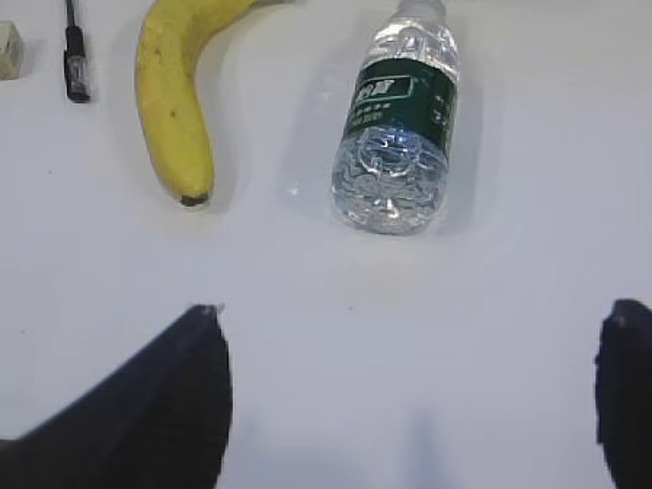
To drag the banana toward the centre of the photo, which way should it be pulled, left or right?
right

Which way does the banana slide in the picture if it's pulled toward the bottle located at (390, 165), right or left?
right

